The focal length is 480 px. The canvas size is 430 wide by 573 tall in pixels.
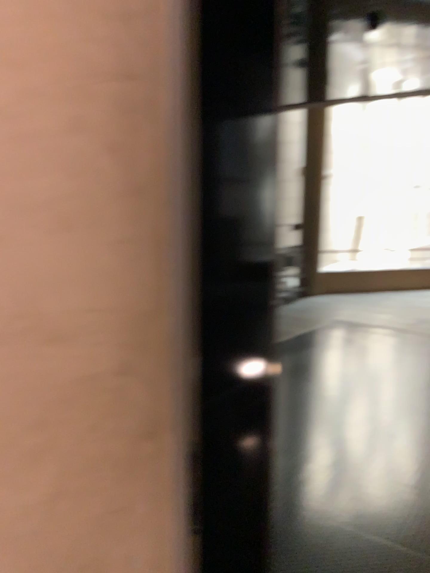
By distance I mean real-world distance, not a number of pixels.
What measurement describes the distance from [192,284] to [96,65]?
347 mm

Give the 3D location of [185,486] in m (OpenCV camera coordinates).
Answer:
(-0.05, 0.35, 0.85)

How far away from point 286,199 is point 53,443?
2.20ft

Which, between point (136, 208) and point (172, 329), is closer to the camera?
point (136, 208)

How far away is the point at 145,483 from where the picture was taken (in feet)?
2.62

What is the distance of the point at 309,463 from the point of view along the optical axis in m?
3.07

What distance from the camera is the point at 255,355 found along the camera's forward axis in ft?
3.40

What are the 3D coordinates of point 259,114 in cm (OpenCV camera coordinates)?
(9, -34, 97)

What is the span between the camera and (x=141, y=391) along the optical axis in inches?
30.2

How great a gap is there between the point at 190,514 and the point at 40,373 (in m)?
0.41

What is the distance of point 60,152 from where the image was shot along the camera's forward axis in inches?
24.8

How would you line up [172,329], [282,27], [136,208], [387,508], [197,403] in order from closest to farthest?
[136,208]
[172,329]
[197,403]
[282,27]
[387,508]

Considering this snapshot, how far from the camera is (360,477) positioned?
114 inches

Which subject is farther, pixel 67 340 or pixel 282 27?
pixel 282 27

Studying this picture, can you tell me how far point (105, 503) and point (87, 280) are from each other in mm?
355

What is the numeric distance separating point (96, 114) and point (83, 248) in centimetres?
18

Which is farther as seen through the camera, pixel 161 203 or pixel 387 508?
pixel 387 508

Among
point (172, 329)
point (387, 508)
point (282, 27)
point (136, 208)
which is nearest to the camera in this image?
point (136, 208)

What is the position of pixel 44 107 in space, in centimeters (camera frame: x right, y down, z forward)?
(-22, -22, 61)

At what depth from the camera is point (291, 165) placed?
105 centimetres

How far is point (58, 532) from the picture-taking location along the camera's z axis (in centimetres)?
71

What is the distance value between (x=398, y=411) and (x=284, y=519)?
1726 millimetres

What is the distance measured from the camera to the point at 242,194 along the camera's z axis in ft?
3.18
